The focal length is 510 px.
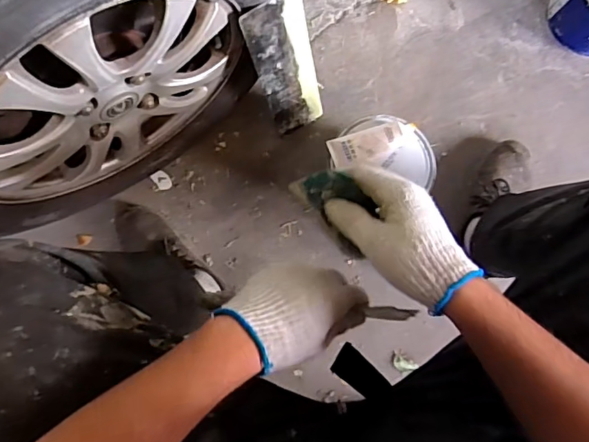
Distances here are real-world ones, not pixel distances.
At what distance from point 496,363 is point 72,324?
32.4 cm

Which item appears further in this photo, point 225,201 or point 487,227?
point 225,201

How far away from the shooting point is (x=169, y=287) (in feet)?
2.042

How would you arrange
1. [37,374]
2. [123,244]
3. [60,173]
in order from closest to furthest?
1. [37,374]
2. [60,173]
3. [123,244]

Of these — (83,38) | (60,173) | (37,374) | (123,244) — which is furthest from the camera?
(123,244)

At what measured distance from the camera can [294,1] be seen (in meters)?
0.618

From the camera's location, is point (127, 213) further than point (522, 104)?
No

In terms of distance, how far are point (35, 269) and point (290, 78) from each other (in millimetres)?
466

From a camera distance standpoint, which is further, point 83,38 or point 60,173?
point 60,173

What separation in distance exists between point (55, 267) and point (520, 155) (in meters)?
0.713

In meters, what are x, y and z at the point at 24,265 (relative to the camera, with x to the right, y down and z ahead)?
(-0.215, 0.034, 0.408)

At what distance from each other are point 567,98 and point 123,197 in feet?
2.697

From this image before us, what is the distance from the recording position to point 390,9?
0.906 metres

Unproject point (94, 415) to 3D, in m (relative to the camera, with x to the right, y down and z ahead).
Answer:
(-0.136, 0.131, 0.358)

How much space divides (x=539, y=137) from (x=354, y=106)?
329 millimetres

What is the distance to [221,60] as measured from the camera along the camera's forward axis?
0.692 meters

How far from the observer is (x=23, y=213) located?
26.71 inches

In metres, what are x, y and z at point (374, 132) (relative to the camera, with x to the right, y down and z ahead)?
(0.113, -0.127, 0.705)

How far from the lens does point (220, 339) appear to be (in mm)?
402

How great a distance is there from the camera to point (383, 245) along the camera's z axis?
1.269 ft

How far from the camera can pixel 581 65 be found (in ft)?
2.985

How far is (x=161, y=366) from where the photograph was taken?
38.6 centimetres

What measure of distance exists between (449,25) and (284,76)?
1.238 feet
